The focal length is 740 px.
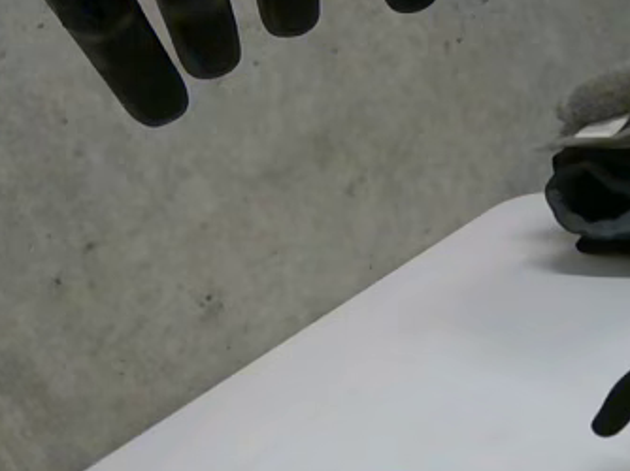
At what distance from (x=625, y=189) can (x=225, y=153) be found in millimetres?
370

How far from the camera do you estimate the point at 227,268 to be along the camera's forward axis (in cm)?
73.2

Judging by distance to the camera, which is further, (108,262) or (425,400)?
(108,262)

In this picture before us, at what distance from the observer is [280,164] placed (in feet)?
2.508

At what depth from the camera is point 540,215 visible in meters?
0.824

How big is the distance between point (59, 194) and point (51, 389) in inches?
6.33

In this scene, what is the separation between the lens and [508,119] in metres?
0.951

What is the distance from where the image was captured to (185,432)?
0.633 meters

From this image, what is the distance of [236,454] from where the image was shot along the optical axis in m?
0.551

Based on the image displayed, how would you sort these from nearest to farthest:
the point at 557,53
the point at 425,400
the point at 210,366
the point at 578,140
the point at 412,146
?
1. the point at 425,400
2. the point at 578,140
3. the point at 210,366
4. the point at 412,146
5. the point at 557,53

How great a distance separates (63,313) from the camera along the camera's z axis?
0.649 metres

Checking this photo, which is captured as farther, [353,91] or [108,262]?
[353,91]

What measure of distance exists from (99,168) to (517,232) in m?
0.425

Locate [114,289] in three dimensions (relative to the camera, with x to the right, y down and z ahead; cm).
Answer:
(-17.1, 4.8, 67.2)

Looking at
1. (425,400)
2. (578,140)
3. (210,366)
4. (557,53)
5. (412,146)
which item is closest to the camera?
(425,400)

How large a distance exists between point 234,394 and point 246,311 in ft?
0.318

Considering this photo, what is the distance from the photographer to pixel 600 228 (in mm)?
582

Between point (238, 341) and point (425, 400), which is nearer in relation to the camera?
point (425, 400)

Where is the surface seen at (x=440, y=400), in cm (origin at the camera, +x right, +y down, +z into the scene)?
(8.7, 11.5, 50.4)

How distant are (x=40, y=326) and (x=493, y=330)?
369 mm

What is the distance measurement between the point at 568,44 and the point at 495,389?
0.693 m

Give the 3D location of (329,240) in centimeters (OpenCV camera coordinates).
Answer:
(1.7, 0.6, 79.6)

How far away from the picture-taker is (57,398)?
64.6 centimetres
